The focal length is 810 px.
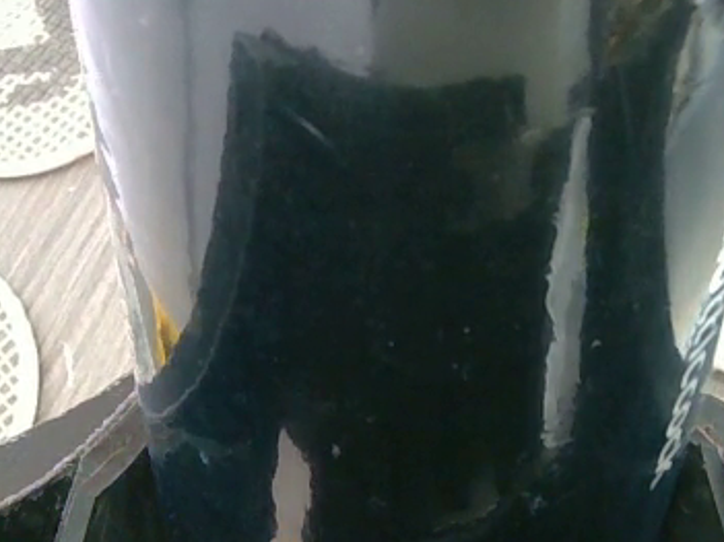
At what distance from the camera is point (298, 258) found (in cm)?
6.4

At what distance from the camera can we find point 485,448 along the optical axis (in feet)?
0.234

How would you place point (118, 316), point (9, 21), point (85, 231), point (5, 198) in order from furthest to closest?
point (9, 21), point (5, 198), point (85, 231), point (118, 316)

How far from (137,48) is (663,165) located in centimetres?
4.1

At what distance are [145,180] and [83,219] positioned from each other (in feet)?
1.364

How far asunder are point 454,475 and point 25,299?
41.7 cm

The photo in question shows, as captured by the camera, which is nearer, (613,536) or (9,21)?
(613,536)

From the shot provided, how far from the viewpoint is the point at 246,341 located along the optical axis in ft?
0.231

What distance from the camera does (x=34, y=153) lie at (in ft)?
1.618

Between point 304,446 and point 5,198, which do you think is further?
point 5,198

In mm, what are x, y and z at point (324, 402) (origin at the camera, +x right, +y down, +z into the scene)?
(-3, 11, 70)

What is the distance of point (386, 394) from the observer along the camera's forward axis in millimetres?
69

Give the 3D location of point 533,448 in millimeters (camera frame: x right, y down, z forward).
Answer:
(15, 16, 72)

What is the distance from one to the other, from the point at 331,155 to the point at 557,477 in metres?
0.038

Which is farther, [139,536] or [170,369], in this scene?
[139,536]

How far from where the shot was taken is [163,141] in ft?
0.212

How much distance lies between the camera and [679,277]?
0.067 meters

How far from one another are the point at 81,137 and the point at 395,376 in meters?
0.461

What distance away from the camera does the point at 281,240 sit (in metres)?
0.064

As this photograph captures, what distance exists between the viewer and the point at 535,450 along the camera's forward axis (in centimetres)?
7.2

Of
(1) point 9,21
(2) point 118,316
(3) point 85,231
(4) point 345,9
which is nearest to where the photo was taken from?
(4) point 345,9

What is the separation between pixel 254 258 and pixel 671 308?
1.41 inches

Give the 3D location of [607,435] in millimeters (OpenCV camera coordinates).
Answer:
(23, 15, 74)
